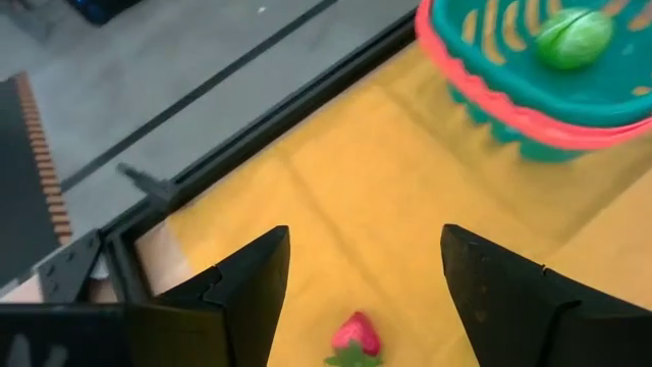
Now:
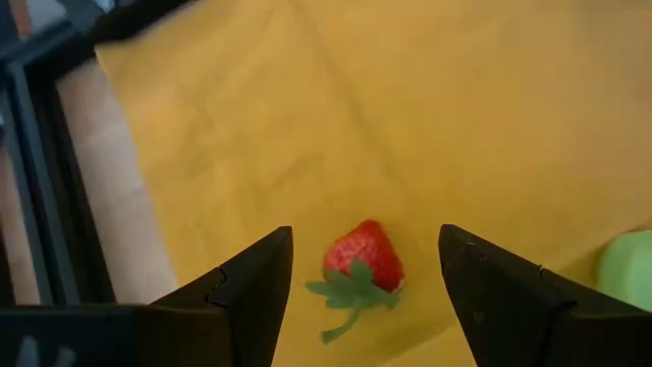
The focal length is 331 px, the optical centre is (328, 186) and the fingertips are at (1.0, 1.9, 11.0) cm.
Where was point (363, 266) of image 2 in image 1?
[356, 342]
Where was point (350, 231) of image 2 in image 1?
[346, 321]
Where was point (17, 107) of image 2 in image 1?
[117, 262]
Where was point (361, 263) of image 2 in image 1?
[355, 340]
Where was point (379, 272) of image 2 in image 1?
[368, 347]
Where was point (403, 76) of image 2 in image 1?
[368, 214]
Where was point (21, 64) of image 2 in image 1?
[118, 233]
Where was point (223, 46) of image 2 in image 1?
[249, 204]
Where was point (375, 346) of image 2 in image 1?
out of view
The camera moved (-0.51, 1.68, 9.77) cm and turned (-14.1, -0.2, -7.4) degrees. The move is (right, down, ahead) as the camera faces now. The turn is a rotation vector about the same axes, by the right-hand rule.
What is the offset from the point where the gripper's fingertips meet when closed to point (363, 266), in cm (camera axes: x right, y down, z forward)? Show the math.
Same point in image 1: (356, 342)
Lens distortion: small
With the camera's turn undone = (356, 342) rotated by (14.1, 0.2, 7.4) degrees = (341, 253)
Disparity in x = 341 - 363 = -22 px
Pixels from centre = 341 - 328 = 13 px
Depth = (focal length * move right - pixels from centre * move ahead) / disparity = (331 * (-0.51) - 13 * 9.77) / (-22) = (-168.81 - 127.01) / (-22) = -295.82 / (-22) = 13.4 cm
Right of the camera = (x - centre x) * depth / focal length = (363 - 328) * 13.4 / 331 = 1.4 cm
Down from the camera = (y - centre y) * depth / focal length = (266 - 186) * 13.4 / 331 = 3.2 cm
Offset = (right, down, depth) - fingertips = (1.4, 3.2, 13.4) - (1.0, 1.9, 11.0) = (0.4, 1.3, 2.4) cm
Between the fingers? no
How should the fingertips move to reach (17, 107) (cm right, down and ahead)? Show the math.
Same point in image 1: (117, 262)
Lens distortion: small
With the camera's turn undone = (117, 262) rotated by (14.1, 0.2, 7.4) degrees = (119, 152)
Disparity in x = 119 - 17 = 102 px
Pixels from centre = 119 - 328 = -209 px
Depth = (focal length * move right - pixels from centre * move ahead) / disparity = (331 * (-0.51) - (-209) * 9.77) / 102 = (-168.81 - (-2041.93)) / 102 = 1873.12 / 102 = 18.4 cm
Right of the camera ~ -17.5 cm
Down from the camera ~ -4.4 cm
Offset = (right, down, depth) - fingertips = (-17.5, -4.4, 18.4) - (1.0, 1.9, 11.0) = (-18.5, -6.3, 7.4) cm
Between the fingers? no
